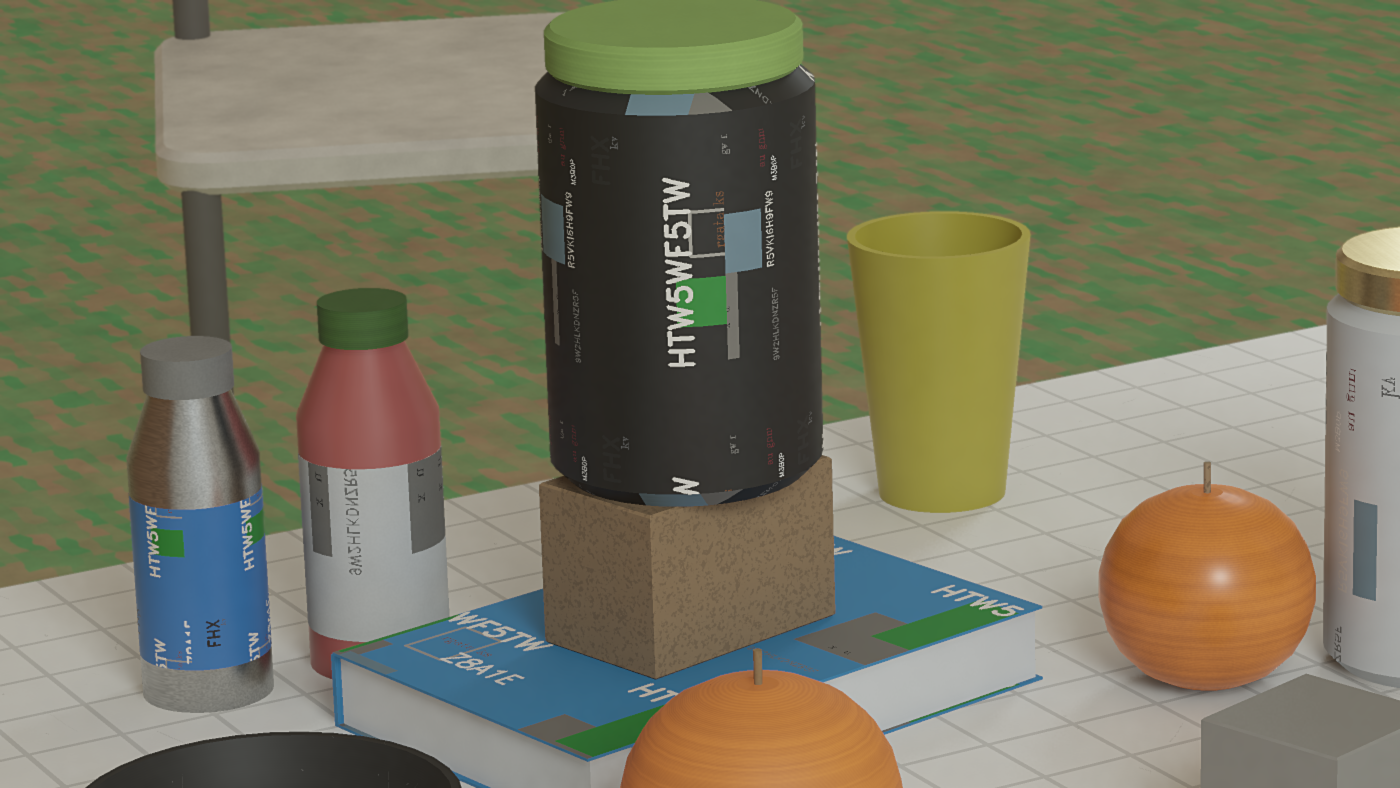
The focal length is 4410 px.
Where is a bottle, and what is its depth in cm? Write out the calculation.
Location: (198, 534)
Opposite edges: (184, 336), (211, 711)
Span in pixels = √((211 − 184)² + (711 − 336)²) = 376 px
Actual span ≈ 12.5 cm
Depth = focal length × actual span / span in pixels = 4410 × 12.5 / 376 = 146.6 cm
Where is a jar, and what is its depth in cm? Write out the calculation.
Location: (680, 250)
Opposite edges: (542, 255), (818, 249)
Span in pixels = √((818 − 542)² + (255 − 249)²) = 276 px
Actual span ≈ 8.7 cm
Depth = focal length × actual span / span in pixels = 4410 × 8.7 / 276 = 139.0 cm
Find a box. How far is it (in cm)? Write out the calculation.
Location: (684, 573)
Opposite edges: (543, 583), (833, 559)
Span in pixels = √((833 − 543)² + (583 − 559)²) = 291 px
Actual span ≈ 9.6 cm
Depth = focal length × actual span / span in pixels = 4410 × 9.6 / 291 = 145.5 cm
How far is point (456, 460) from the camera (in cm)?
389.7
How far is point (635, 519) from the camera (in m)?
1.390
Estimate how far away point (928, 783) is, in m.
1.380
